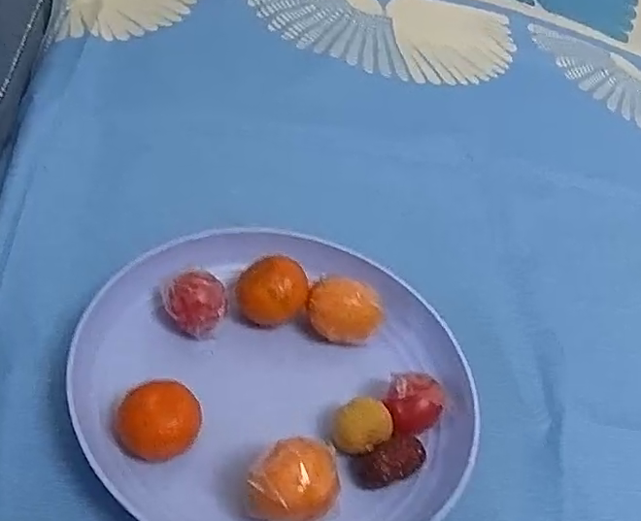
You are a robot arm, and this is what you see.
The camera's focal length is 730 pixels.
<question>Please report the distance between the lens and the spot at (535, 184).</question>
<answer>53.7 cm</answer>
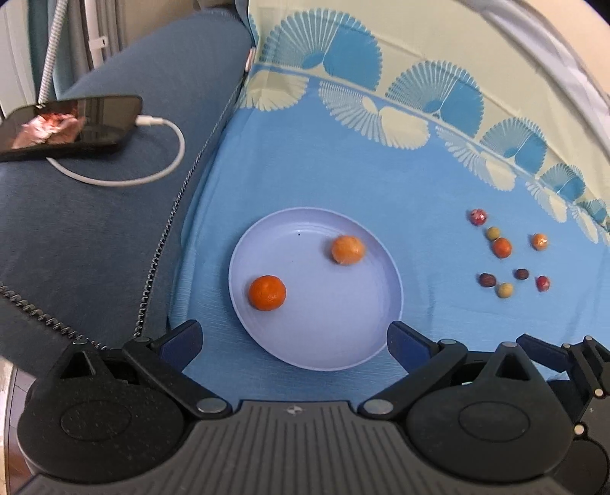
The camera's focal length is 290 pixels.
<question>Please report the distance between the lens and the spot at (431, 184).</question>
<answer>48.0 cm</answer>
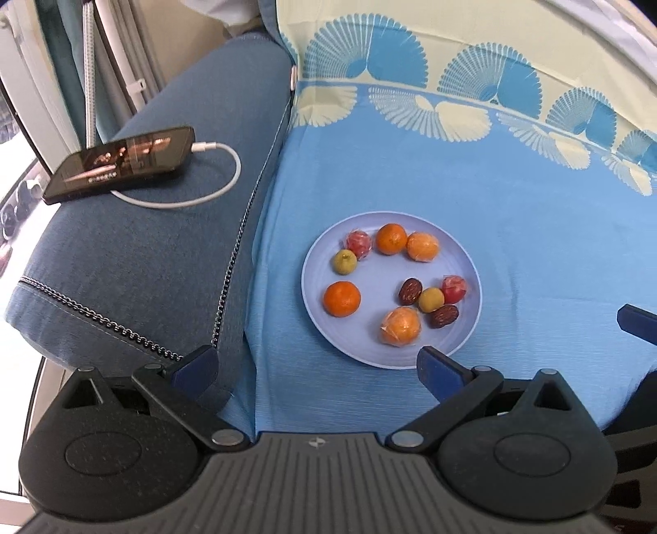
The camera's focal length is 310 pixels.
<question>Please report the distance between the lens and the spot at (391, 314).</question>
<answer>28.2 cm</answer>
